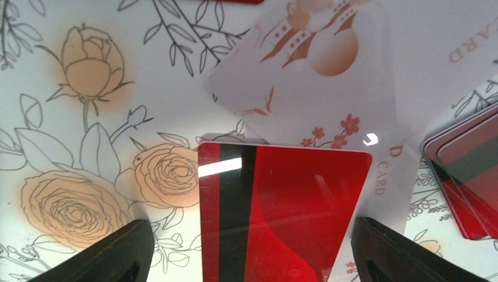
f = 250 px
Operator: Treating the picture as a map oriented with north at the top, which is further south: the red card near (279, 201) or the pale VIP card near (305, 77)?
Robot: the red card
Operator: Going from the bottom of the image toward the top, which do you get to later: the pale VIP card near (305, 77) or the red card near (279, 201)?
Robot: the pale VIP card
